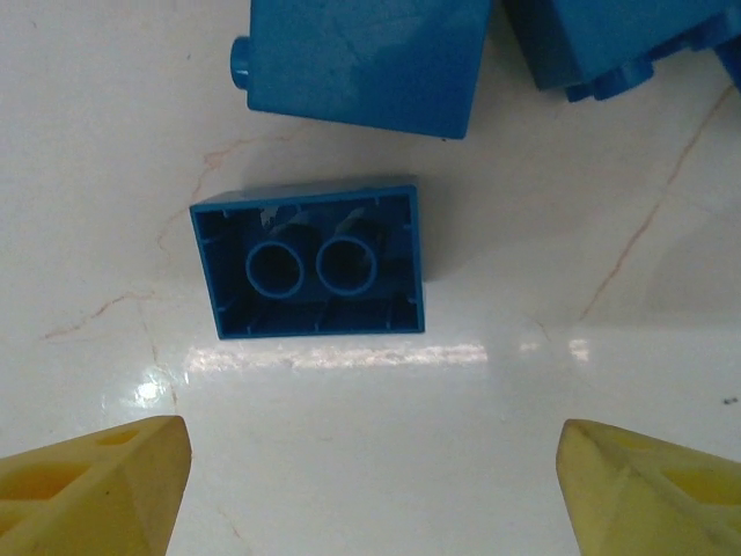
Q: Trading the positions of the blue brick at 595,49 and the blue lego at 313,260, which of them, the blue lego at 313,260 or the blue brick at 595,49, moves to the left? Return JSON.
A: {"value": "the blue brick"}
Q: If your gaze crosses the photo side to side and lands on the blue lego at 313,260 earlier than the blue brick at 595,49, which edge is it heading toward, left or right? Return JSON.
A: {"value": "right"}
